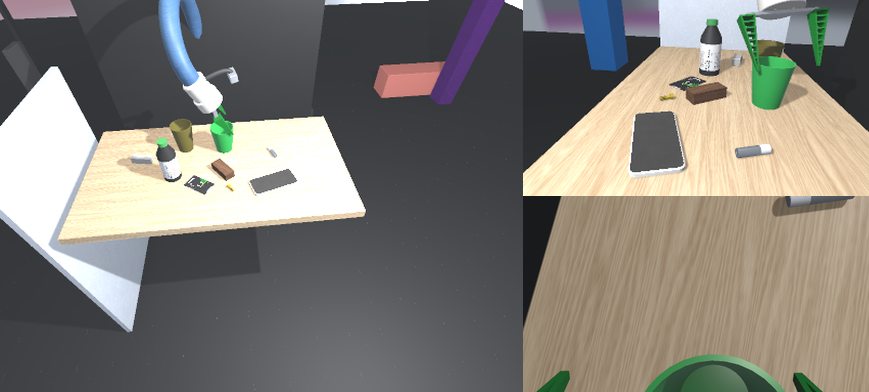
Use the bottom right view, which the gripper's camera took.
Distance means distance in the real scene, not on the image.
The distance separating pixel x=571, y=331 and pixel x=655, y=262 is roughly 0.085 m.
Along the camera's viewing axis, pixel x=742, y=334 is 0.247 m out.
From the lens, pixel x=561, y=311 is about 0.256 m away.
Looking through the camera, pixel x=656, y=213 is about 0.259 m away.
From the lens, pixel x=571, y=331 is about 0.254 m away.
